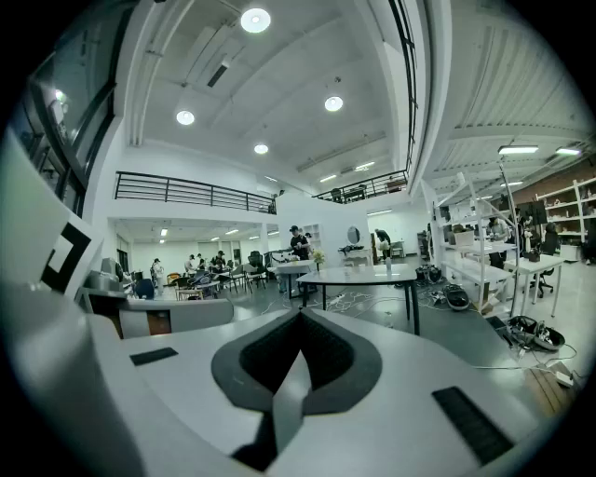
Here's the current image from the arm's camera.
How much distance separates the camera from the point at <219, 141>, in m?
4.775
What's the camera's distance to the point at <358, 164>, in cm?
849.9
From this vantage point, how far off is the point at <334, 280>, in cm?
125.6
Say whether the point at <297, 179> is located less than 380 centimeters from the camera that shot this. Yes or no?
no
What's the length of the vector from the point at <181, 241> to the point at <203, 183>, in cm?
276.7
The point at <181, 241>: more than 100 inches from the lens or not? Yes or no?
yes
